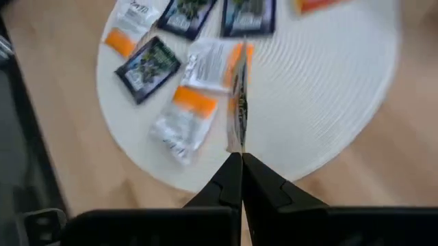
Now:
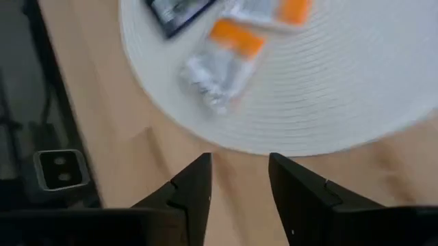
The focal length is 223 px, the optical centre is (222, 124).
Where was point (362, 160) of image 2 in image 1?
hidden
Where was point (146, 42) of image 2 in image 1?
[120, 106]
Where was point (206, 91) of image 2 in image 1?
[173, 146]
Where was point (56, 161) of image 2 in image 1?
[38, 222]
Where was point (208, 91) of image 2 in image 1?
[174, 146]
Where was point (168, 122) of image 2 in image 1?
[143, 174]
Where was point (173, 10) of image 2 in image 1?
[142, 81]
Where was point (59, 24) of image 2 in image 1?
[42, 94]
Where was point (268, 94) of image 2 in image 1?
[223, 144]
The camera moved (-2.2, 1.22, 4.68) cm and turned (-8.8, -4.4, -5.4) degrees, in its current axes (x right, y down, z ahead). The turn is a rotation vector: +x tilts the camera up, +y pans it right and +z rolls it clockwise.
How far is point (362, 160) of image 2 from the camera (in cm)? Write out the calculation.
In image 1: hidden, so can't triangulate
Depth ~ 17.3 cm
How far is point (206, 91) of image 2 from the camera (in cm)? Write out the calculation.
In image 1: (173, 146)
Lens distortion: small
With the camera's turn undone = (173, 146) rotated by (8.8, 4.4, 5.4) degrees = (191, 108)
Disparity in y = 108 - 91 = 17 px
Pixels from centre = 108 - 124 = -16 px
Depth = (focal length * move down - pixels from centre * move ahead) / disparity = (223 * 1.22 - (-16) * 4.68) / 17 = (272.06 - (-74.88)) / 17 = 346.94 / 17 = 20.4 cm
